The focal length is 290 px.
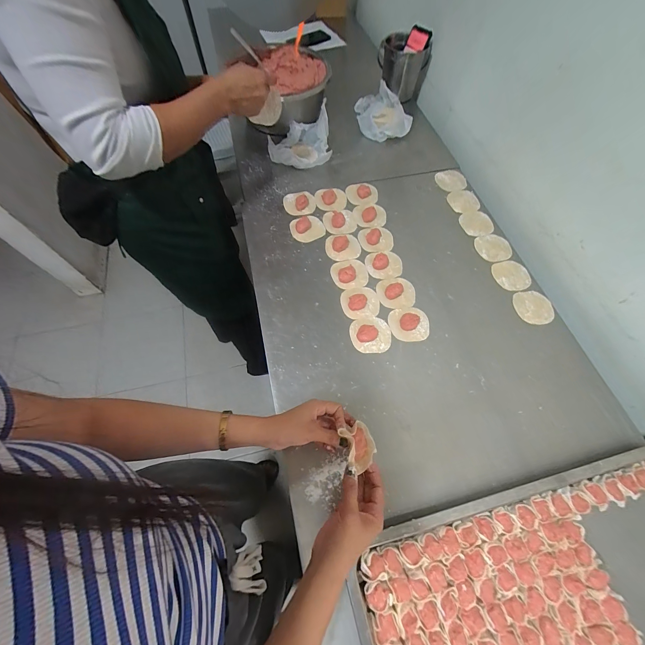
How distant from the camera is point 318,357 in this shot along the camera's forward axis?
55.4 cm

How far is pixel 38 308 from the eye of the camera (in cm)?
160.5

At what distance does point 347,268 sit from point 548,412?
0.457 m

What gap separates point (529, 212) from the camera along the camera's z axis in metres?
0.685

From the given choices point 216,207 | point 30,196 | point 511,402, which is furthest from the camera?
point 30,196

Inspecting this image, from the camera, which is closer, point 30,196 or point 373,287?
point 373,287

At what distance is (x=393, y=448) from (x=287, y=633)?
0.276m

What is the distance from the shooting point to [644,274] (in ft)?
1.662

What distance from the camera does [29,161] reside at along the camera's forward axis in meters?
1.078

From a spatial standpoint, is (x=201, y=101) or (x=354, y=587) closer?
(x=354, y=587)

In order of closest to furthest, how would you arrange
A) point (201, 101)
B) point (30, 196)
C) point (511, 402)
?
point (201, 101), point (511, 402), point (30, 196)

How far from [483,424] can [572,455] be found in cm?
13.9

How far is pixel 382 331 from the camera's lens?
1.909 ft

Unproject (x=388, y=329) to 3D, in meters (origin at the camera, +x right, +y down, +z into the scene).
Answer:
(0.132, 0.015, 0.585)

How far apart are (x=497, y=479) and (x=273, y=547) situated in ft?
2.408

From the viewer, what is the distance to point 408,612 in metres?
0.362

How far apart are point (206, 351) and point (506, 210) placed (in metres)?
1.265

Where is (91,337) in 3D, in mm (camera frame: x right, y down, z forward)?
(-1146, 77, 1442)

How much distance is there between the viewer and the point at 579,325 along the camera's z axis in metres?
0.573

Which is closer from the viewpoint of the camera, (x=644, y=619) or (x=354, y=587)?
(x=354, y=587)

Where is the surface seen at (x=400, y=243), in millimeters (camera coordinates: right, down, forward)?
(182, -185, 689)

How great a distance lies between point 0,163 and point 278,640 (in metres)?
1.593

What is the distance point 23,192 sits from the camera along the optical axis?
111.6 cm
